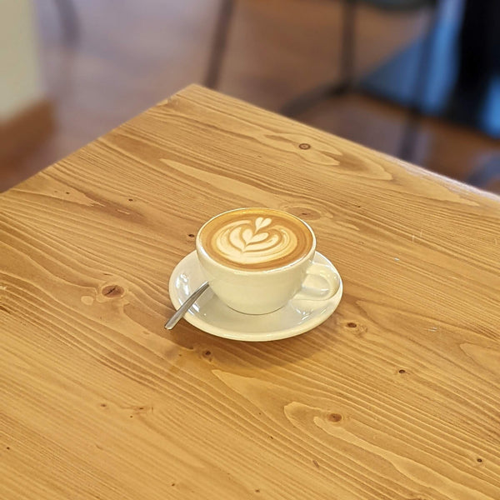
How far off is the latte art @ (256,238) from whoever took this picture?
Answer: 38.7 inches.
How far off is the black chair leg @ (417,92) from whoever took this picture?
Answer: 96.2 inches.
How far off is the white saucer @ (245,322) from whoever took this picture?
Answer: 39.0 inches.
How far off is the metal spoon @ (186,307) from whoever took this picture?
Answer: 38.8 inches.
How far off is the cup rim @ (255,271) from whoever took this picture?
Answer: 37.4 inches.
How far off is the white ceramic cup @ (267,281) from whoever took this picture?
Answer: 37.5 inches.
